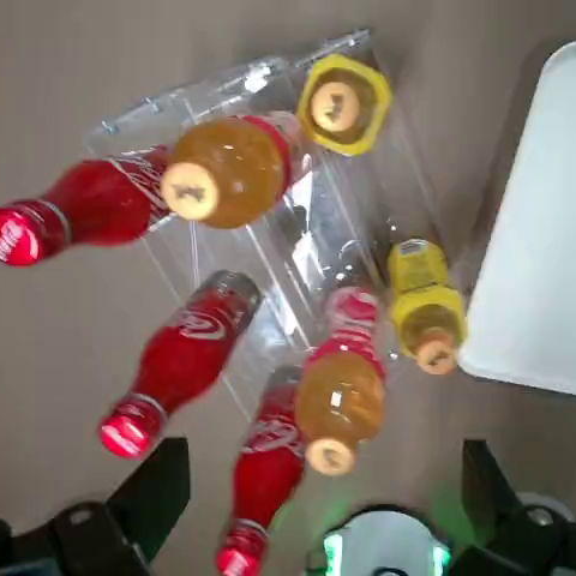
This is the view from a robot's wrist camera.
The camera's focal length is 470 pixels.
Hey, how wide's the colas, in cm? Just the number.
4.8
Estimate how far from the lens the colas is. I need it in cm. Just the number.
28.3
